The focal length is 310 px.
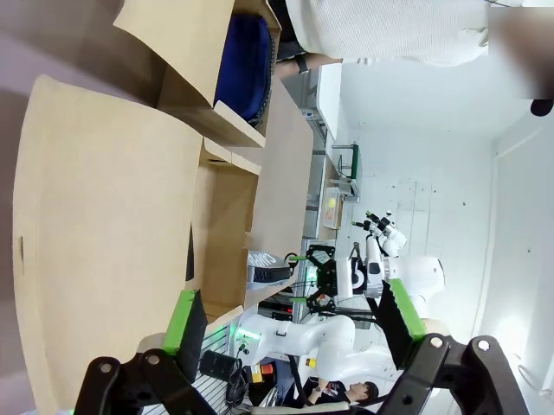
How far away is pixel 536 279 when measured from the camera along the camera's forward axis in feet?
6.207

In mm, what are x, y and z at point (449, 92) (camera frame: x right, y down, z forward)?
(1563, -1092, 2409)

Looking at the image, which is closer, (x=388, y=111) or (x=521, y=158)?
(x=521, y=158)

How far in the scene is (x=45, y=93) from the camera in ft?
0.500

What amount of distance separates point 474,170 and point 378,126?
4.029ft

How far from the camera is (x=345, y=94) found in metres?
2.928

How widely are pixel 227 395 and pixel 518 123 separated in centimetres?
335.3

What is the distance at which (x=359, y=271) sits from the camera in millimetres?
593

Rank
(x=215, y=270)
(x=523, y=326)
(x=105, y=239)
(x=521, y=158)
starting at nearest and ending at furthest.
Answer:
(x=105, y=239) < (x=215, y=270) < (x=523, y=326) < (x=521, y=158)

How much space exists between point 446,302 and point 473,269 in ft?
1.525

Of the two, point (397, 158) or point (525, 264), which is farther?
point (397, 158)

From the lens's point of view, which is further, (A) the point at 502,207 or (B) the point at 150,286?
(A) the point at 502,207

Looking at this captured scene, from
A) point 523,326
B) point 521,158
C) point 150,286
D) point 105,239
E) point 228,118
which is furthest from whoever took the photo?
point 521,158

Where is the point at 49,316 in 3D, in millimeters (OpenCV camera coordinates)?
(-154, 70, 164)

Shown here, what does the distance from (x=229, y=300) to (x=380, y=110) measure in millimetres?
3038

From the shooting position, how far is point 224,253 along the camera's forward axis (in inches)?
20.54

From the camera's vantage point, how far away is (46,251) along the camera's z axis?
16.5cm

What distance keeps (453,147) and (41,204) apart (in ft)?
12.262

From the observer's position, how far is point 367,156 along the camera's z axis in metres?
3.437

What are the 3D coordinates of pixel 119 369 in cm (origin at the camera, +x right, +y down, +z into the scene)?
(-5.1, 5.1, 8.4)

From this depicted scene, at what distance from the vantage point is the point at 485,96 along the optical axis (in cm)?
228.1

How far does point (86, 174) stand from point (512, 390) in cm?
25.7

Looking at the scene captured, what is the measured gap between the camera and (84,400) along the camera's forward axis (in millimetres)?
69
